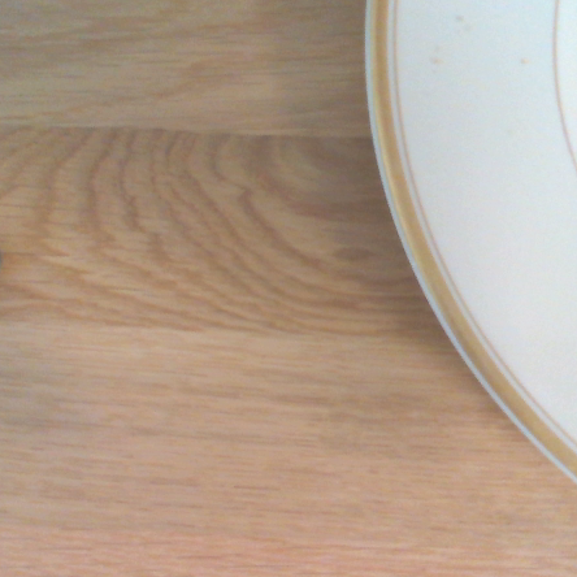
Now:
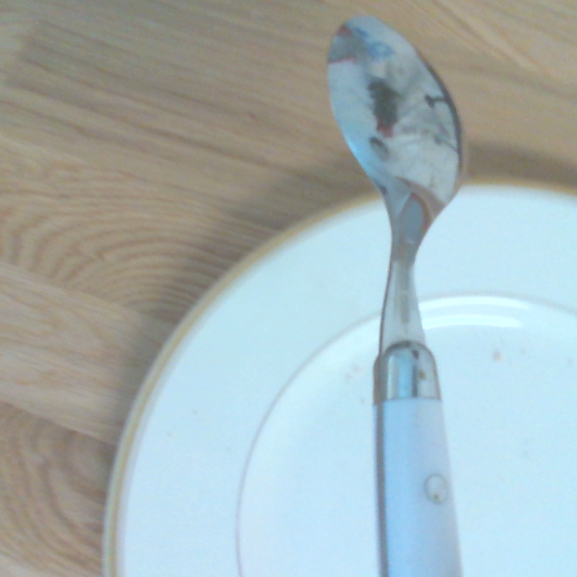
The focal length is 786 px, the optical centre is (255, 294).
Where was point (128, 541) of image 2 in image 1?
[452, 210]
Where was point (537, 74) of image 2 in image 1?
out of view
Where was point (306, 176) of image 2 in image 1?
out of view
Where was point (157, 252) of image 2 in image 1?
out of view
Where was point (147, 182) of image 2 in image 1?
out of view
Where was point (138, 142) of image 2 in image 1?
out of view
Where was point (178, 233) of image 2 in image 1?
out of view
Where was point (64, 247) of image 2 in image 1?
out of view
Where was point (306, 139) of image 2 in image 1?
out of view
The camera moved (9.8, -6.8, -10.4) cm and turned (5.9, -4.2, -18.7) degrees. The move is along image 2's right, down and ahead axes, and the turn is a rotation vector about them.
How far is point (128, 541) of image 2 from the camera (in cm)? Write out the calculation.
Match in image 1: (452, 210)
Lens distortion: small
With the camera's turn undone = (452, 210) rotated by (-5.9, 4.2, 18.7) degrees = (517, 367)
Parallax in x = 517 - 128 = 389 px
Pixels from centre = 517 - 255 = 262 px
Depth = (focal length * move right - pixels from centre * move ahead) / parallax = (786 * 9.8 - 262 * (-10.4)) / 389 = (7702.8 - (-2724.8)) / 389 = 10427.6 / 389 = 26.8 cm
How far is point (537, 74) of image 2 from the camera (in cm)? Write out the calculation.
Match in image 1: out of view, so can't triangulate
Depth ≈ 32.7 cm
